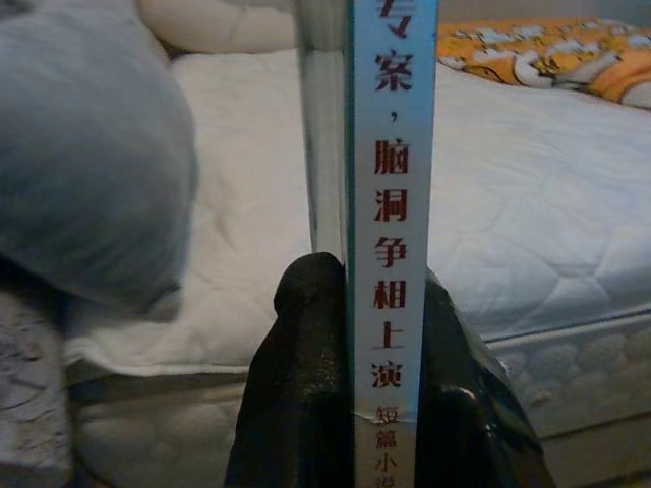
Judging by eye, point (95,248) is 14 inches from the camera.
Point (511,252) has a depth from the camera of 19 inches.
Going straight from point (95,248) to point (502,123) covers 29 inches.
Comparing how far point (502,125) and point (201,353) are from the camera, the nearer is point (201,353).
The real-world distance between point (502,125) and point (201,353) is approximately 27 inches.
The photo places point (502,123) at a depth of 31 inches.
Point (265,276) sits 18 inches from the camera.
